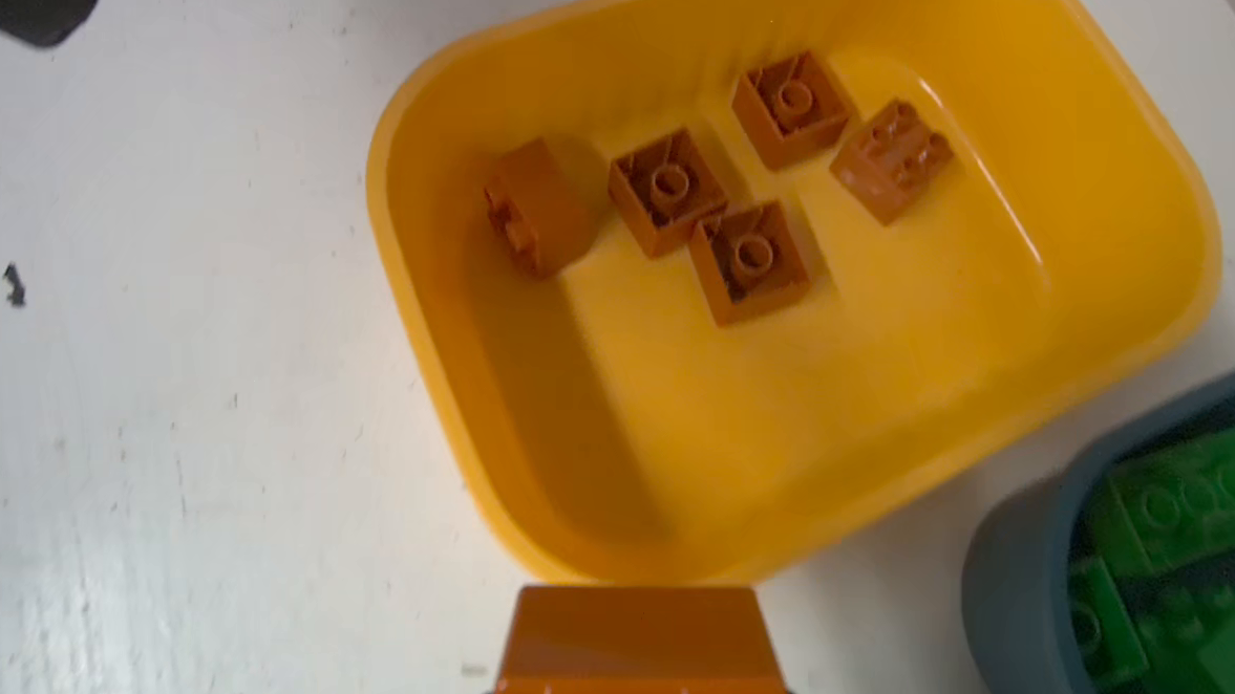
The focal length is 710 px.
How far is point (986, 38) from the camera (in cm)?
26.8
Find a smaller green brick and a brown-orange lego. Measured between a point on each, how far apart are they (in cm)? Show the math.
Smaller green brick: at (1196, 498), depth ≈ 24.1 cm
Brown-orange lego: at (538, 214), depth ≈ 22.7 cm
Difference across the image ≈ 23.9 cm
Depth difference = 24.1 - 22.7 = 1.4 cm
Straight-line distance = √(difference across the image² + depth difference²) = √(23.9² + 1.4²) = 23.9 cm
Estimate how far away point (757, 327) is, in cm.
25.7
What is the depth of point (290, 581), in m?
0.215
